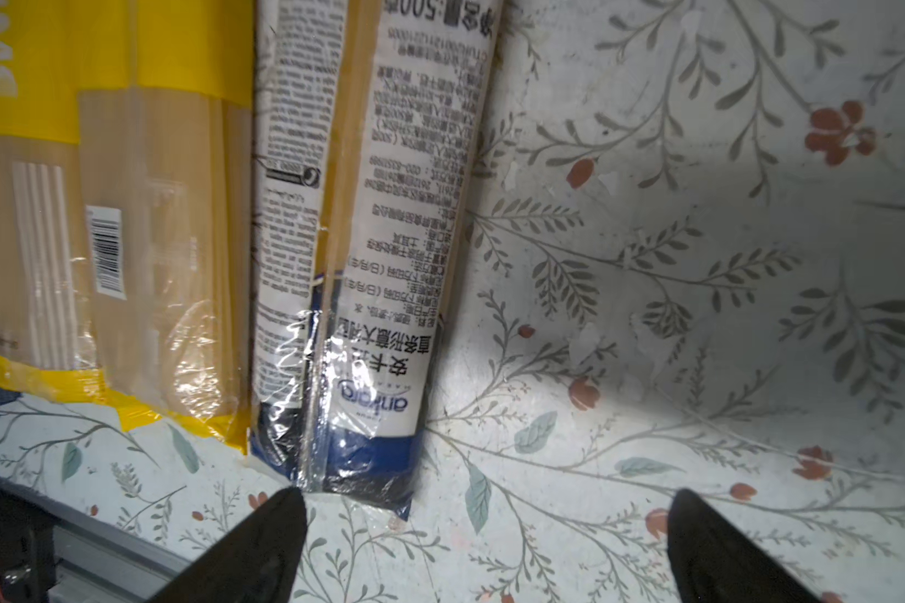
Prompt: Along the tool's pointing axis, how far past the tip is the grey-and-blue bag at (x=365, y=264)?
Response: 0.065 m

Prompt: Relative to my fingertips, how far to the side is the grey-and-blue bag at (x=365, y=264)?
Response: Left: 0.047 m

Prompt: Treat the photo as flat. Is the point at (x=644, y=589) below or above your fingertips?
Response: Below

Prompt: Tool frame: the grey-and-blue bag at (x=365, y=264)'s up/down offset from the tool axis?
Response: Up: 0.038 m

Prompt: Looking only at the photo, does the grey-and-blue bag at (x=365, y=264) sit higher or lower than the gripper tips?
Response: Higher

